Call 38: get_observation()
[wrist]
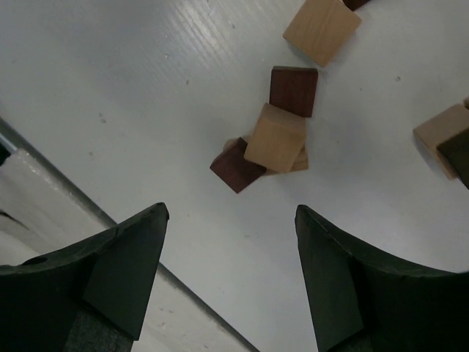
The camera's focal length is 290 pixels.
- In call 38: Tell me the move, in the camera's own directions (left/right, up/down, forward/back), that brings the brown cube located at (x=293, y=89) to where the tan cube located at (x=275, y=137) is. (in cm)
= left by 1.3; down by 3.2; back by 1.3
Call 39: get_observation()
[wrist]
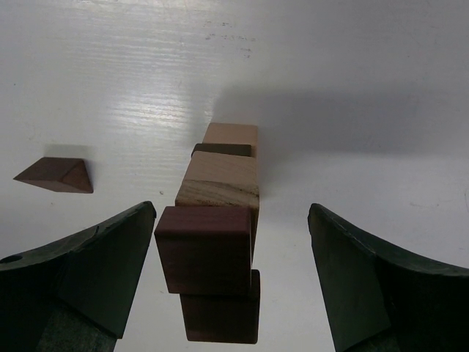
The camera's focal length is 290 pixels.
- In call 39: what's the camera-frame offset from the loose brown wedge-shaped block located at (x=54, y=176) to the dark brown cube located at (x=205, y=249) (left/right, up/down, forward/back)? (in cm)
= right by 10.5; down by 2.3; back by 8.7
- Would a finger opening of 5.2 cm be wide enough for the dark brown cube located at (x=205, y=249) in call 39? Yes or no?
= Yes.
